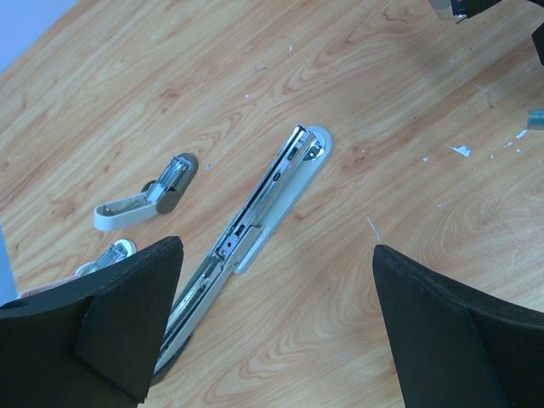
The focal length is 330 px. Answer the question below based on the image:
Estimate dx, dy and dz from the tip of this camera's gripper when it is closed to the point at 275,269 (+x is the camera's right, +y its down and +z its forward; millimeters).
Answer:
(-1, 37, 147)

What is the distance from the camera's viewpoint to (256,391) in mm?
282

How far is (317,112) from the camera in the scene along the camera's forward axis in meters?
0.312

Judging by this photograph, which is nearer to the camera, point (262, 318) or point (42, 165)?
point (262, 318)

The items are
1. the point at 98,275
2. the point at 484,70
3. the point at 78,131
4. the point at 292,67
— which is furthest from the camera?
the point at 78,131

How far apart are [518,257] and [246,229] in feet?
0.680

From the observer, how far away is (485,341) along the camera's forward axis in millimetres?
67

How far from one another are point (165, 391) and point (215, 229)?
0.522 ft

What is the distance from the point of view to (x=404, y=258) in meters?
0.121

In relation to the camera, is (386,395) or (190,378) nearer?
(386,395)

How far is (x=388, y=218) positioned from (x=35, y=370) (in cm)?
25.3

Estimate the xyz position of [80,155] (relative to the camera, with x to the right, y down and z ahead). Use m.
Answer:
(-0.242, -0.063, 0.405)

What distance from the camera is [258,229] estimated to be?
292 millimetres

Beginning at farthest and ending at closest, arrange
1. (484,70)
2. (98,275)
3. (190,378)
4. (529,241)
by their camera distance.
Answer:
(190,378)
(484,70)
(529,241)
(98,275)

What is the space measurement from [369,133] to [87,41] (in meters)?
0.402

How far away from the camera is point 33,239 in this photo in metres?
0.404

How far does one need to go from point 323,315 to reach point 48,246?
13.24 inches

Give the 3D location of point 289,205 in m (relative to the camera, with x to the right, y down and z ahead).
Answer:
(0.011, -0.002, 0.300)

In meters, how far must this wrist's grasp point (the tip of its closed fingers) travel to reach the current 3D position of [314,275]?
0.145

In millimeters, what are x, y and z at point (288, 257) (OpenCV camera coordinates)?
(10, 45, 295)

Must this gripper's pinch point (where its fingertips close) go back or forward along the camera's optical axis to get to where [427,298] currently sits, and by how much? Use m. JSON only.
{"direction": "back", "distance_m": 0.056}

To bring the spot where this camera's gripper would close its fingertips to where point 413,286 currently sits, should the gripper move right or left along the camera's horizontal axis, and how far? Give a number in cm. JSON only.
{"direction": "right", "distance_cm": 4.3}

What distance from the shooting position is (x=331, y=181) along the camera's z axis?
0.295 metres

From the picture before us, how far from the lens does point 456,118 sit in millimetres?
270

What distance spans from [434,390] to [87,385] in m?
0.089

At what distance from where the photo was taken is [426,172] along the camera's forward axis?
0.270 metres

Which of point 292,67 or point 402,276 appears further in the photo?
point 292,67
